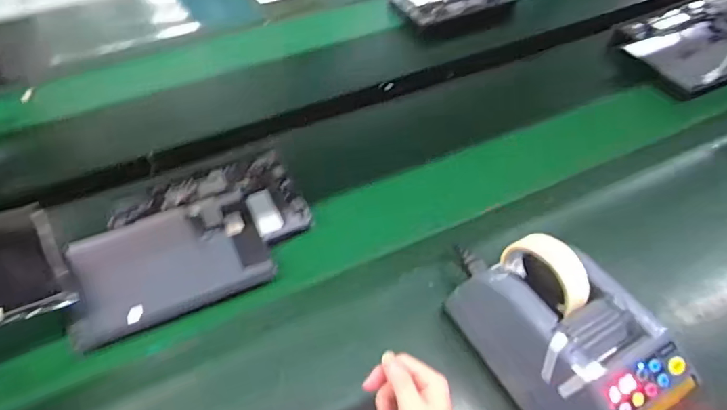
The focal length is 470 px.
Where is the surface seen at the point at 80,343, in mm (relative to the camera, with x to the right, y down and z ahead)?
(-363, 177, 572)

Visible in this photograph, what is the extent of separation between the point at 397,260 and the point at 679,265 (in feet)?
1.752

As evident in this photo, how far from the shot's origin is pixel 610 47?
3.141ft

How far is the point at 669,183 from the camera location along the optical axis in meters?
0.840

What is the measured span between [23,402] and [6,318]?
5.64 inches

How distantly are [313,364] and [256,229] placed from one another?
0.195 m

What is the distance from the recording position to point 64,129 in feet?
2.958

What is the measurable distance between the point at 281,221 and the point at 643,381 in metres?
0.447

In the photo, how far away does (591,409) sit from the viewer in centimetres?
42.4

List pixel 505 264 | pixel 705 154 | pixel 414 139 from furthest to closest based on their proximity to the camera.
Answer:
pixel 414 139
pixel 705 154
pixel 505 264

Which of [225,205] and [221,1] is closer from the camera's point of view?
[225,205]

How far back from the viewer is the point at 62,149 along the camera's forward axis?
90.3cm

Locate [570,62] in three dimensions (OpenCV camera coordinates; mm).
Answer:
(442, -304, 1045)

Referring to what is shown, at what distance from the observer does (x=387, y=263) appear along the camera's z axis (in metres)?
0.669

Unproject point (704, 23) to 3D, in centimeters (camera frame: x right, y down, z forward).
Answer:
(69.7, -37.1, 101.7)

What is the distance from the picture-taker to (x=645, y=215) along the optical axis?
0.903 m

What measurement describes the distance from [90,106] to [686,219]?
113.5cm

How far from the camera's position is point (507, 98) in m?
1.176

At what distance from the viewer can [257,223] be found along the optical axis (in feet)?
2.130

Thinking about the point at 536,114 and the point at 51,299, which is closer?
the point at 51,299

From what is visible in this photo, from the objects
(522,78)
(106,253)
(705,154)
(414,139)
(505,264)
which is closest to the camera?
(505,264)

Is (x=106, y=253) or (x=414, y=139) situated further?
(x=414, y=139)

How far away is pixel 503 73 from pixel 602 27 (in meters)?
0.242
